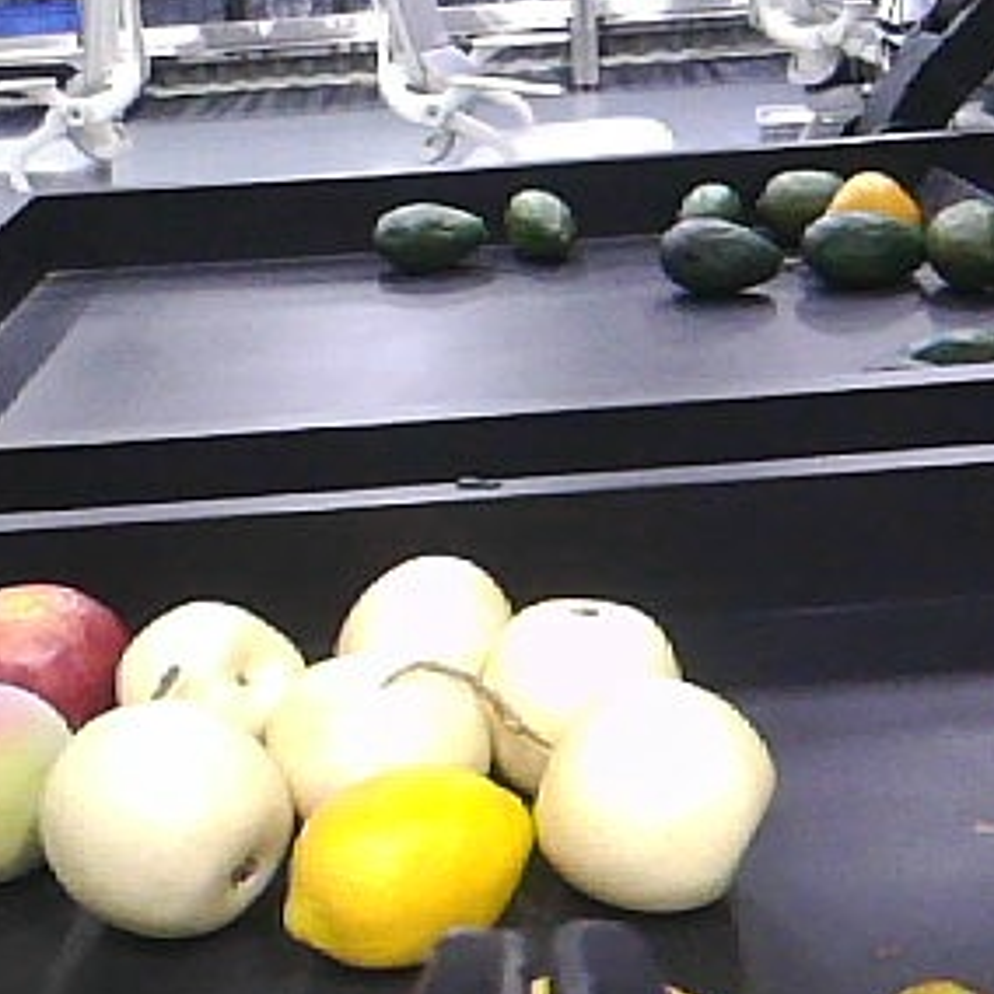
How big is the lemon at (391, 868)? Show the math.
Real size ≈ 7.9 cm
Edges: (292, 868), (523, 868)
Size in the image = 523 - 292 = 231 px
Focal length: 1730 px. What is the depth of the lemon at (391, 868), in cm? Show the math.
Depth = focal length · real size / size in the image = 1730 · 7.9 / 231 = 59.2 cm
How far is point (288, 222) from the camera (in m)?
1.592
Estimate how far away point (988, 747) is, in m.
0.710
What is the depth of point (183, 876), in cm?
59.4
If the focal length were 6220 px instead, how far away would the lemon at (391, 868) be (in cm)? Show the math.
Depth = focal length · real size / size in the image = 6220 · 7.9 / 231 = 212.7 cm
